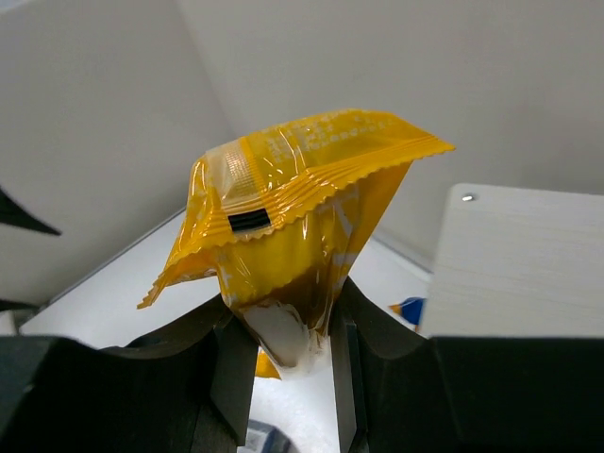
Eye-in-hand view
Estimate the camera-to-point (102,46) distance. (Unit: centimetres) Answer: 78.4cm
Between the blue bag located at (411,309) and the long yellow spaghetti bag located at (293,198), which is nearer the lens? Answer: The long yellow spaghetti bag
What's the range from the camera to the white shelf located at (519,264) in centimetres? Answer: 31.3cm
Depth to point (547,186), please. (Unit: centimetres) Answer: 43.0cm
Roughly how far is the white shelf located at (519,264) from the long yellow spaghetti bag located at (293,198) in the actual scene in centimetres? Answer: 29.1cm
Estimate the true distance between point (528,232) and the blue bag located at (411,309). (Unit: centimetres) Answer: 22.1cm
